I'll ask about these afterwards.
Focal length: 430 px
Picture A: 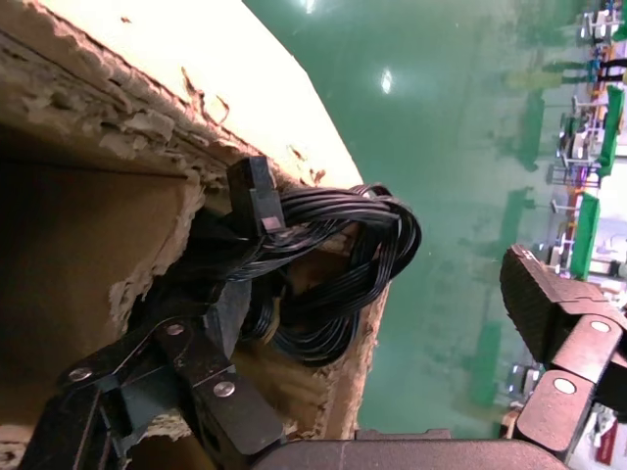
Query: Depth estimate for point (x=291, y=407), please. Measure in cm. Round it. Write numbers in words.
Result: twenty centimetres
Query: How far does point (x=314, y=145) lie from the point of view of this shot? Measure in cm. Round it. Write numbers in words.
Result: seventeen centimetres
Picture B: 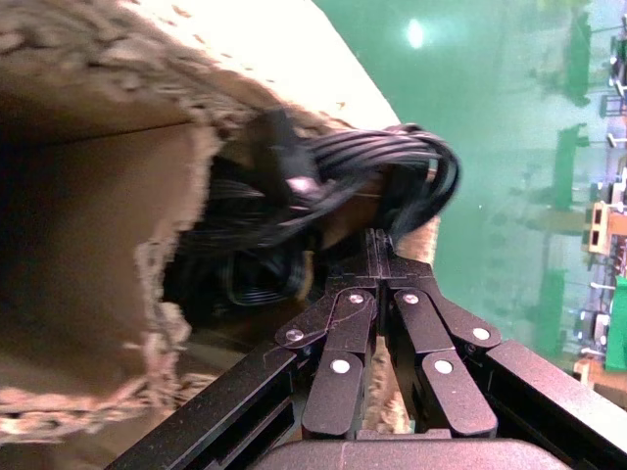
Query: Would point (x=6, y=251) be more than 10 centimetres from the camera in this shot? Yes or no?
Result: yes
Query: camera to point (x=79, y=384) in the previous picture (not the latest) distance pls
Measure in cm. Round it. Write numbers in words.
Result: nine centimetres
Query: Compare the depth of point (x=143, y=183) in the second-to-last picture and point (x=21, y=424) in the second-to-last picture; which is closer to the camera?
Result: point (x=21, y=424) in the second-to-last picture
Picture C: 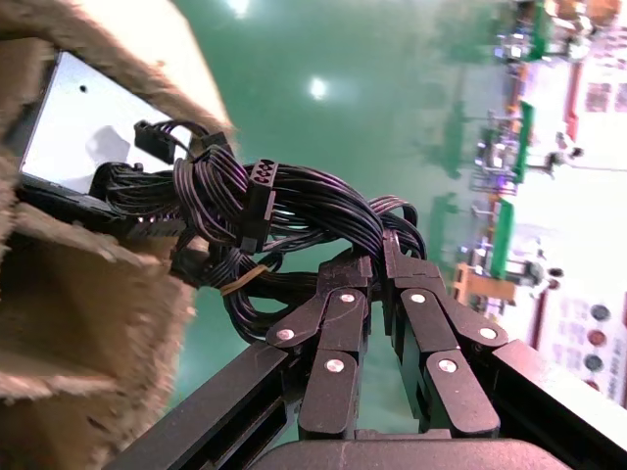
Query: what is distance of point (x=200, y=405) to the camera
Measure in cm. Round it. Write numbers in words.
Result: eight centimetres
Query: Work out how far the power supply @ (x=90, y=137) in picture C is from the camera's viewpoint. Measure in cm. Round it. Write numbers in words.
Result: twenty-four centimetres
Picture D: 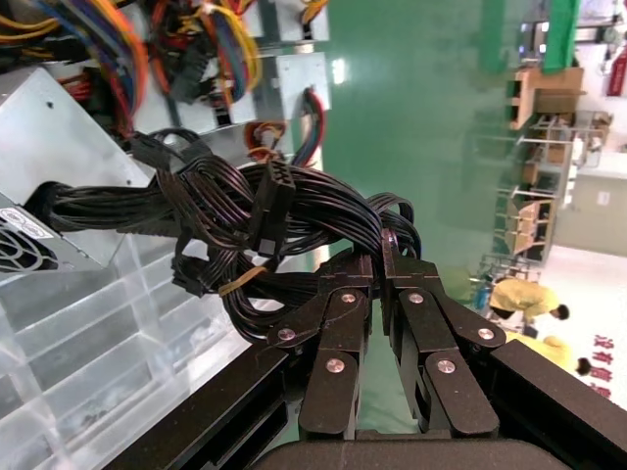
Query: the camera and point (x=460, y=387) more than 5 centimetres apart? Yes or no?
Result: yes
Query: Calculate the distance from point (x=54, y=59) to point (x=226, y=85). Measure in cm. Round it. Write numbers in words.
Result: eleven centimetres
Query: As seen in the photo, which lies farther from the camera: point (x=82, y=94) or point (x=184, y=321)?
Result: point (x=184, y=321)
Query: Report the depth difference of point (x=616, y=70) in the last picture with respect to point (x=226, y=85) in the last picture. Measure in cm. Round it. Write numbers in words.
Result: five hundred ninety centimetres
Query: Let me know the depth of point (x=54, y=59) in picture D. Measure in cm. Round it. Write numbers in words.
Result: twenty-four centimetres
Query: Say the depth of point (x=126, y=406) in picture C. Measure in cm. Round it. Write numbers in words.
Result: twenty-eight centimetres
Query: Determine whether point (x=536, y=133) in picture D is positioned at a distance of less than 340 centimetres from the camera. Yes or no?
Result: no
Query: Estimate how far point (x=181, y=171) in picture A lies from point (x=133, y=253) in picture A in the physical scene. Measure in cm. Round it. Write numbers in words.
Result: three centimetres
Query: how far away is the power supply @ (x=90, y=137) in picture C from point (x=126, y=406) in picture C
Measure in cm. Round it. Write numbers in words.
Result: seventeen centimetres
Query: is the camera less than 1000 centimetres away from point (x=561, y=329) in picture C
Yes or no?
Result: yes
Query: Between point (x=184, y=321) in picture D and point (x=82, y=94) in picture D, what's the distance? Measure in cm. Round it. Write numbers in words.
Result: thirty-five centimetres
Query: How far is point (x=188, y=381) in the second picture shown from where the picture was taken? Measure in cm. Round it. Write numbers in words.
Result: thirteen centimetres
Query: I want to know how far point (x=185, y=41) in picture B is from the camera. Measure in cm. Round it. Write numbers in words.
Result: nine centimetres
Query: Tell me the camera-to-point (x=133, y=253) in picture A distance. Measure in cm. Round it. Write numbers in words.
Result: fourteen centimetres
